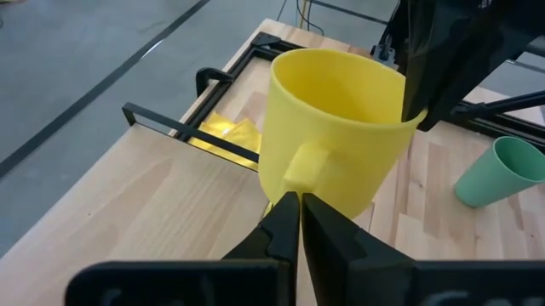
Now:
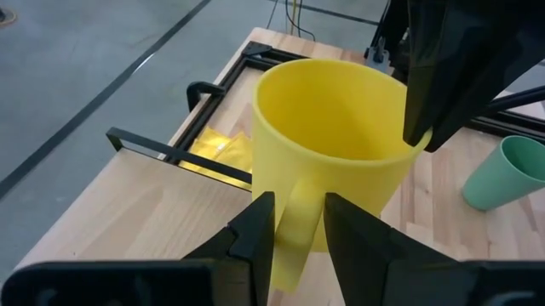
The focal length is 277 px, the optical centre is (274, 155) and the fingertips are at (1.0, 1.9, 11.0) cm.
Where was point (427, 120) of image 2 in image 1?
[421, 99]
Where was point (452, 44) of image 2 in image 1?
[442, 33]
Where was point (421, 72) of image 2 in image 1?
[417, 59]
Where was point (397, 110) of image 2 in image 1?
[397, 98]
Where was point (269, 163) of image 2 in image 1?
[281, 128]
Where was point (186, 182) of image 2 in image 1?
[195, 158]
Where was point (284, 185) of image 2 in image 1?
[291, 149]
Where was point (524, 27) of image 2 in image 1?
[505, 21]
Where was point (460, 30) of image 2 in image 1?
[449, 22]
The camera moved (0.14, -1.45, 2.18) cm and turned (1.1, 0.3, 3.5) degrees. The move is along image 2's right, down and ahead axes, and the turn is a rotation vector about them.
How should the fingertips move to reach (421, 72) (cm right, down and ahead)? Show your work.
In image 1: (417, 59)
Lens distortion: small
Without the rotation = (417, 59) rotated by (-1.1, -0.3, -3.5) degrees = (408, 57)
Disparity in y = 57 - 72 = -15 px
Pixels from centre = 57 - 155 = -98 px
Depth = (focal length * move down - pixels from centre * move ahead) / disparity = (277 * (-1.45) - (-98) * 2.18) / (-15) = (-401.65 - (-213.64)) / (-15) = -188.01 / (-15) = 12.5 cm
Right of the camera = (x - centre x) * depth / focal length = (421 - 274) * 12.5 / 277 = 6.6 cm
Down from the camera = (y - centre y) * depth / focal length = (72 - 155) * 12.5 / 277 = -3.7 cm
Offset = (right, down, depth) - fingertips = (6.6, -3.7, 12.5) - (1.0, 1.9, 11.0) = (5.6, -5.6, 1.5) cm
Would the fingertips close on that exact spot? no
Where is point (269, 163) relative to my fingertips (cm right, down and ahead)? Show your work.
In image 1: (281, 128)
Lens distortion: small
Without the rotation = (281, 128) rotated by (-1.1, -0.3, -3.5) degrees = (278, 133)
Disparity in y = 133 - 163 = -30 px
Pixels from centre = 133 - 155 = -22 px
Depth = (focal length * move down - pixels from centre * move ahead) / disparity = (277 * (-1.45) - (-22) * 2.18) / (-30) = (-401.65 - (-47.96)) / (-30) = -353.69 / (-30) = 11.8 cm
Right of the camera = (x - centre x) * depth / focal length = (269 - 274) * 11.8 / 277 = -0.2 cm
Down from the camera = (y - centre y) * depth / focal length = (163 - 155) * 11.8 / 277 = 0.3 cm
Offset = (right, down, depth) - fingertips = (-0.2, 0.3, 11.8) - (1.0, 1.9, 11.0) = (-1.2, -1.6, 0.8) cm
Would the fingertips close on that exact spot? maybe
